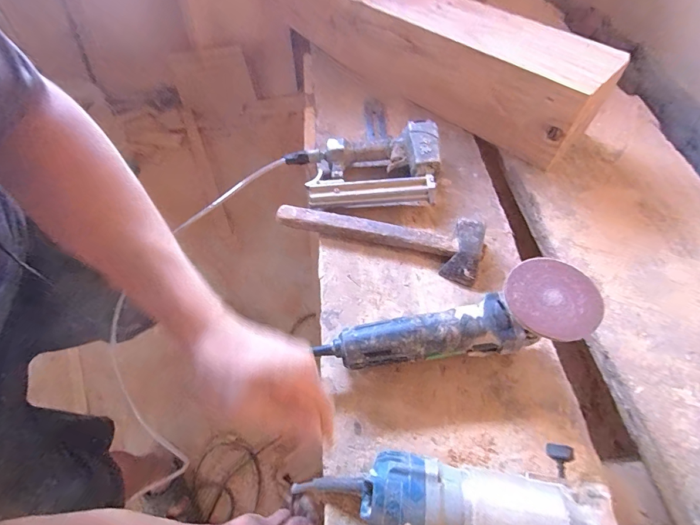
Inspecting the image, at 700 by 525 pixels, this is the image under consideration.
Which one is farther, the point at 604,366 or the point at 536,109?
the point at 536,109

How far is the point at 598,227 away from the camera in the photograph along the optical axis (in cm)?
59.2

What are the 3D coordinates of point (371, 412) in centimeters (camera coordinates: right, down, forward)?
(2.6, 18.1, 44.0)

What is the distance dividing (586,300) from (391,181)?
12.76 inches

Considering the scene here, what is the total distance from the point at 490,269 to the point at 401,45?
0.489 m

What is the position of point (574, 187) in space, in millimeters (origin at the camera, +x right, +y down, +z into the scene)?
(392, -132, 650)

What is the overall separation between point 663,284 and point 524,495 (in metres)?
0.391

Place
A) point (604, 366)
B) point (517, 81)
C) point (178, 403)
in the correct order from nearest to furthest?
point (604, 366)
point (517, 81)
point (178, 403)

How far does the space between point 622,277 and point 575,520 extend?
36.3 centimetres

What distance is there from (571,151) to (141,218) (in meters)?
0.737

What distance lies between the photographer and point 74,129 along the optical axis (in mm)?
270

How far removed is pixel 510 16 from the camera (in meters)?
0.688

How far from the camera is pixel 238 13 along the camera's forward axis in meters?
1.750

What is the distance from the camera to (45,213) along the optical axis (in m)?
0.270

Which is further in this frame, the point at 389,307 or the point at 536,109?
the point at 536,109

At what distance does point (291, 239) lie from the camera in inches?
60.08

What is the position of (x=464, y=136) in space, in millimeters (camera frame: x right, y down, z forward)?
(229, -252, 734)

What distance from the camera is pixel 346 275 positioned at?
550 mm

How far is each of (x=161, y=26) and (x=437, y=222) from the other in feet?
6.554

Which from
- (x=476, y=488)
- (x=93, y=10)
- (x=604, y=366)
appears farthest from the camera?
(x=93, y=10)

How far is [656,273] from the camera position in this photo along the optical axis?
0.545 metres

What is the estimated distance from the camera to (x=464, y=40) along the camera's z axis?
0.645 meters

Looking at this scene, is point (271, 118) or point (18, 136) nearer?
point (18, 136)
